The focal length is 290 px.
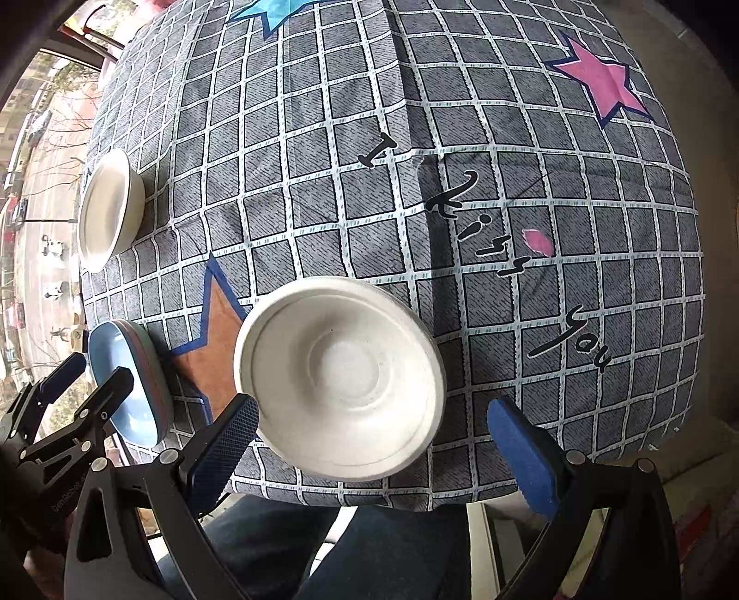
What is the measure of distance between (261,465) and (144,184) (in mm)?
354

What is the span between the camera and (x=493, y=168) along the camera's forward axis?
0.18 m

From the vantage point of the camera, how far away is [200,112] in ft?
0.72

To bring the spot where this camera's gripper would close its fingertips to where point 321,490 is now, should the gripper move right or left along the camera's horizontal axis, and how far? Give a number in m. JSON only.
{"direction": "left", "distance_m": 0.050}

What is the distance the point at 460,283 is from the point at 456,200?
61mm

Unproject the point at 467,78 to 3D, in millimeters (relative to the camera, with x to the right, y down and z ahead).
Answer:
(84, -206, 175)

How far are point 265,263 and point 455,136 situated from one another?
0.18 metres

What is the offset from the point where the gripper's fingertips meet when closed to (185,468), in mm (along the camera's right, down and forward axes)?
(-54, 8, -70)

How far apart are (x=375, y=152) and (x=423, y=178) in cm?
4.4

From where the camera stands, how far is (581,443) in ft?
0.61

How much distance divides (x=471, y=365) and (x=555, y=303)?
3.22 inches

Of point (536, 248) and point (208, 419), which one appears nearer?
point (536, 248)

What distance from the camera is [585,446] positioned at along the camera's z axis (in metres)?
0.18

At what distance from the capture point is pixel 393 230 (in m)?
0.20

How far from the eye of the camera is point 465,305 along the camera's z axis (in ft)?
0.65

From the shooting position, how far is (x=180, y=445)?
0.27 metres

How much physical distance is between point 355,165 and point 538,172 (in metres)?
0.15

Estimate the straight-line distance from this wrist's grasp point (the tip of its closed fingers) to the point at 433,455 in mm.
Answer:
126

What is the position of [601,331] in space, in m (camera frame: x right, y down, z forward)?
(0.187, 0.015, 0.176)

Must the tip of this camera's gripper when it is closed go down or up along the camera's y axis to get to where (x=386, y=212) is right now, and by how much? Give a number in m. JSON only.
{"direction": "up", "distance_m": 0.111}

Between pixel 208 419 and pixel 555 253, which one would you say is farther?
pixel 208 419

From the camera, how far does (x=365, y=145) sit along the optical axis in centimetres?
19.8

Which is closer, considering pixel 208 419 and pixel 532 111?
pixel 532 111

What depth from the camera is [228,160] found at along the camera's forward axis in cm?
21.9

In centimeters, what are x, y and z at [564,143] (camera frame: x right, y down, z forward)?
(16.2, -14.3, 16.6)
